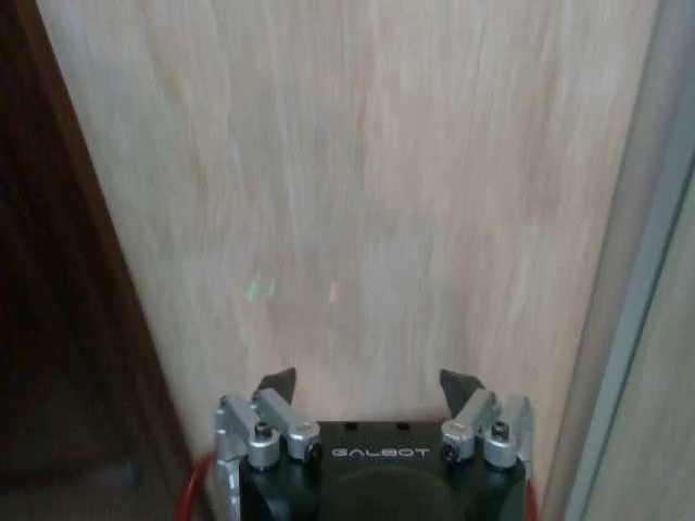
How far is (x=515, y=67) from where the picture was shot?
28.3 cm

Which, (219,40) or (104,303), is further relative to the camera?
(104,303)

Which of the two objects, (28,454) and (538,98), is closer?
(538,98)

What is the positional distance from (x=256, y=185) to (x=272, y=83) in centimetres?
6.8

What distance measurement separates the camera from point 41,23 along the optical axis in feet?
0.899

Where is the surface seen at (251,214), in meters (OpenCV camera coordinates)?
(-0.094, -0.038, 0.327)

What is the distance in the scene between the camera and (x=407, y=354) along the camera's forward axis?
38.9 cm

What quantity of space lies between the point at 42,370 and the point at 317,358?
18.32 inches

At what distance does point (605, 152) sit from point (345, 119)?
228 millimetres

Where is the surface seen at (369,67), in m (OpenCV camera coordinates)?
(0.014, -0.121, 0.282)

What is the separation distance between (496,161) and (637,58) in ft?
0.379

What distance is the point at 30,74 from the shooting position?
0.914 feet

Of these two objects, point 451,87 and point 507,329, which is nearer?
point 451,87

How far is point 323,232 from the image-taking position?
0.334 metres

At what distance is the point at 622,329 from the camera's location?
33.7cm

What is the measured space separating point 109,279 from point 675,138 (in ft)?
1.670

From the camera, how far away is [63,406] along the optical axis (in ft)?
1.870

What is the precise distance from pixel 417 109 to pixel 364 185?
66 millimetres

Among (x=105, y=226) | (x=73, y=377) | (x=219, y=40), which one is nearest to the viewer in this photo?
(x=219, y=40)

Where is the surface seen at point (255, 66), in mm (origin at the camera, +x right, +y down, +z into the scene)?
(-77, -121, 280)

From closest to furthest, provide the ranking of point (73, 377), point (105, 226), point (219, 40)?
point (219, 40) < point (105, 226) < point (73, 377)

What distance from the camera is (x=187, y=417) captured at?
1.390 ft

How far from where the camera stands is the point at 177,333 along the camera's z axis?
0.376m
